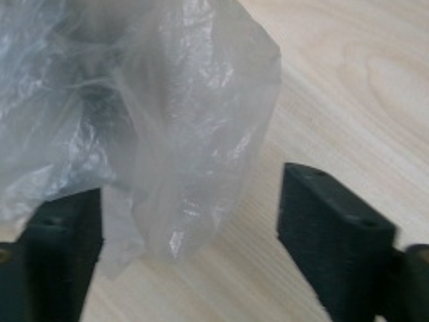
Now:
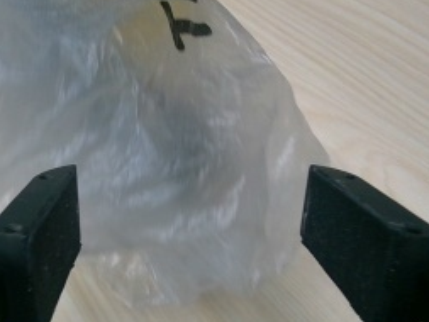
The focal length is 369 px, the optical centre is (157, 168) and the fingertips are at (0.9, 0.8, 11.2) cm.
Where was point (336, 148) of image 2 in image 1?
[303, 45]
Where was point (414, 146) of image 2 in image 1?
[403, 29]
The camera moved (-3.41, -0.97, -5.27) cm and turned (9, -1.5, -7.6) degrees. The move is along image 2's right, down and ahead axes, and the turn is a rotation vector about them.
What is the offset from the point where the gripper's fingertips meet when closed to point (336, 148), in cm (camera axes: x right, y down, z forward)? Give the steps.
Match in image 1: (303, 45)
Lens distortion: small
With the camera's turn undone = (303, 45) rotated by (-9, 1.5, 7.6) degrees = (320, 126)
Parallax in y = 126 − 148 = -22 px
Pixels from centre = 126 − 168 = -42 px
Depth = (focal length × move down − pixels from centre × move ahead) ÷ parallax = (369 × (-0.97) − (-42) × (-5.27)) ÷ (-22) = (-357.93 − 221.34) ÷ (-22) = -579.27 ÷ (-22) = 26.3 cm
Right of the camera = (x − centre x) × depth ÷ focal length = (336 − 157) × 26.3 ÷ 369 = 12.8 cm
Down from the camera = (y − centre y) × depth ÷ focal length = (148 − 168) × 26.3 ÷ 369 = -1.4 cm
Offset = (right, down, depth) − fingertips = (12.8, -1.4, 26.3) − (0.9, 0.8, 11.2) = (11.9, -2.2, 15.1) cm
Is that point where the fingertips would close? no
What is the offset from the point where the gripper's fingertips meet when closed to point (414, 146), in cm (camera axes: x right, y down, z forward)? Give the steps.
Match in image 1: (403, 29)
Lens distortion: small
With the camera's turn undone = (403, 29) rotated by (-9, 1.5, 7.6) degrees = (420, 123)
Parallax in y = 123 − 146 = -23 px
Pixels from centre = 123 − 168 = -45 px
Depth = (focal length × move down − pixels from centre × move ahead) ÷ parallax = (369 × (-0.97) − (-45) × (-5.27)) ÷ (-23) = (-357.93 − 237.15) ÷ (-23) = -595.08 ÷ (-23) = 25.9 cm
Right of the camera ≈ 18.2 cm
Down from the camera ≈ -1.6 cm
Offset = (right, down, depth) − fingertips = (18.2, -1.6, 25.9) − (0.9, 0.8, 11.2) = (17.3, -2.4, 14.7) cm
Is that point where the fingertips would close? no
